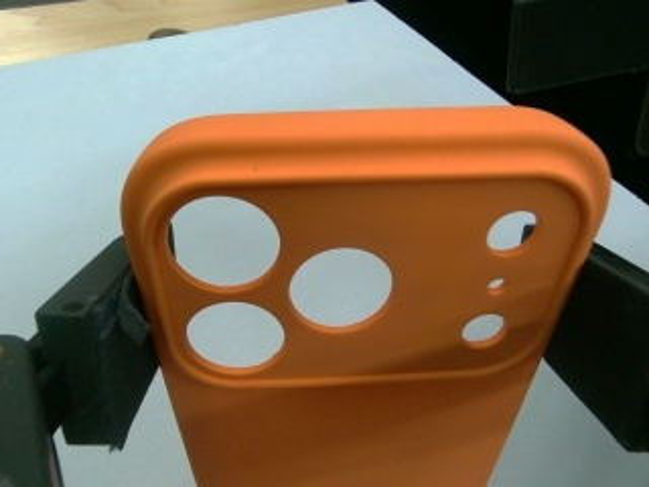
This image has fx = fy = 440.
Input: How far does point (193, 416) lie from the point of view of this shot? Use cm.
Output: Roughly 9.1 cm
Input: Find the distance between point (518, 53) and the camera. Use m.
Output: Roughly 0.125 m
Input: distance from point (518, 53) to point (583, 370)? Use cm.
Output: Roughly 8.6 cm
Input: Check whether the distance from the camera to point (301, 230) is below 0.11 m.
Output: Yes
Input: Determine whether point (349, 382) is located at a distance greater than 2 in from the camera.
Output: Yes
